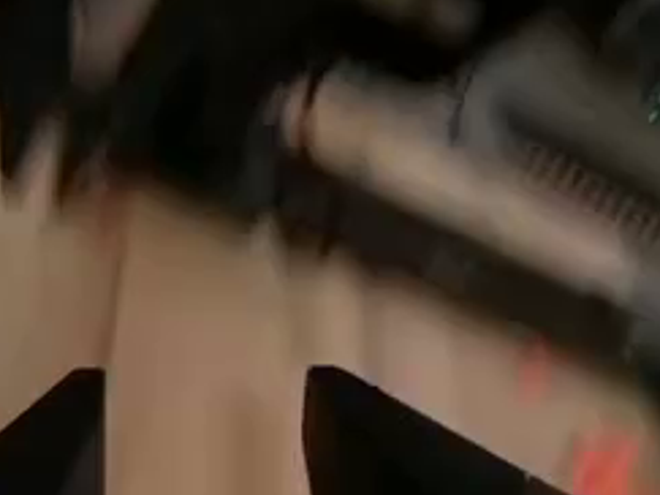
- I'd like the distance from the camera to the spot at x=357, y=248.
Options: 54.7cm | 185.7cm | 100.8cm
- 54.7cm
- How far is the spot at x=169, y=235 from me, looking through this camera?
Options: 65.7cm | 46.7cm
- 46.7cm
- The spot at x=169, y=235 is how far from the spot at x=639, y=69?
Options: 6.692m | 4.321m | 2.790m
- 4.321m
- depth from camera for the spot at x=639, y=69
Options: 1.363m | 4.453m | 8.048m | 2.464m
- 4.453m
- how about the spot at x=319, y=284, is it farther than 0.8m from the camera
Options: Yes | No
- No
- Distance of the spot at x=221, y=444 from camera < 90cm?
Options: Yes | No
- Yes
